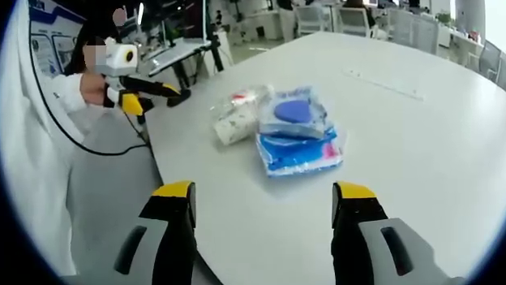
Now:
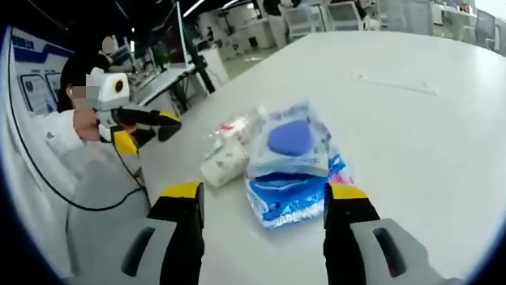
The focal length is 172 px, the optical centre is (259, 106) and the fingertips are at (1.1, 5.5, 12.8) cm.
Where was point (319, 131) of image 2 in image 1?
[318, 110]
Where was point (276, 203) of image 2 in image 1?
[279, 158]
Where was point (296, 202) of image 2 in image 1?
[295, 159]
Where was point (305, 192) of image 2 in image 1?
[303, 151]
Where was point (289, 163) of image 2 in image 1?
[292, 126]
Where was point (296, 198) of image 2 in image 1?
[295, 156]
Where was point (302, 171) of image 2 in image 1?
[303, 132]
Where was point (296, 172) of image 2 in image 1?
[298, 133]
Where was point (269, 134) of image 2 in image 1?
[275, 107]
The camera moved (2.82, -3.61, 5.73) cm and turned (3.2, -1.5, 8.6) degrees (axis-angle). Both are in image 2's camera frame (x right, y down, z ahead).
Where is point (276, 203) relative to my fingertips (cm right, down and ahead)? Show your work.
Same point in image 1: (279, 158)
Lens distortion: too large to triangulate
Depth ≈ 19.3 cm
Right of the camera ≈ 2.2 cm
Down from the camera ≈ 12.4 cm
From the fingertips = (right, down, depth) − fingertips = (2.2, 12.4, 19.3) − (1.1, 5.5, 12.8) = (1.1, 6.9, 6.5) cm
Would the fingertips close on that exact spot? no
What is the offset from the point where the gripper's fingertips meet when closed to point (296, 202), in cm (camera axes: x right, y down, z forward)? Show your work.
Same point in image 1: (295, 159)
Lens distortion: too large to triangulate
Depth ≈ 18.9 cm
Right of the camera ≈ 4.6 cm
Down from the camera ≈ 12.2 cm
From the fingertips = (right, down, depth) − fingertips = (4.6, 12.2, 18.9) − (1.1, 5.5, 12.8) = (3.5, 6.7, 6.1) cm
Would the fingertips close on that exact spot? no
